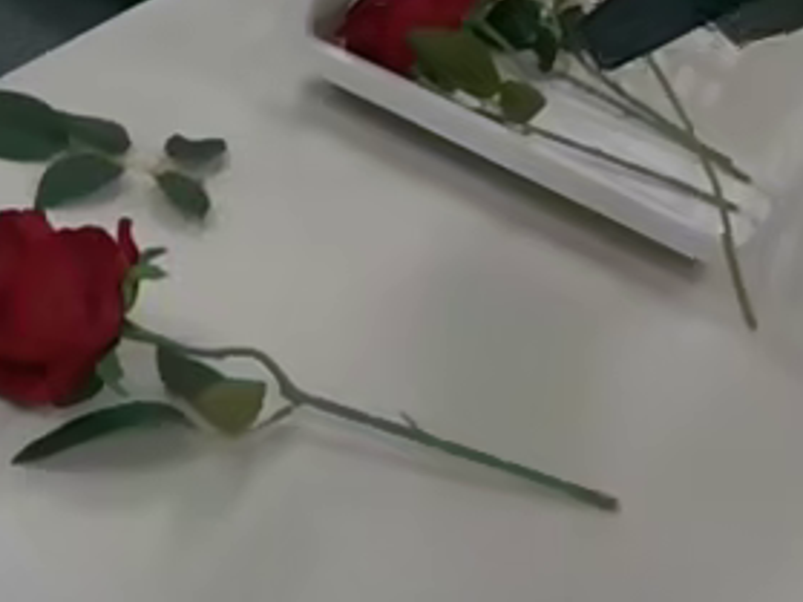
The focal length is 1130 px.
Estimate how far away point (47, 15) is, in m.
2.118
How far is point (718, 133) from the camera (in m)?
0.950
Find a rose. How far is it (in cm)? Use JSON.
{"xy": [35, 315], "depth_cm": 45.0}
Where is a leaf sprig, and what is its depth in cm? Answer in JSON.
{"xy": [79, 156], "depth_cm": 61.3}
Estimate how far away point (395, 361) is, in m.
0.588
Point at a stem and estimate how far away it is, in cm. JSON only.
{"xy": [289, 393], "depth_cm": 53.4}
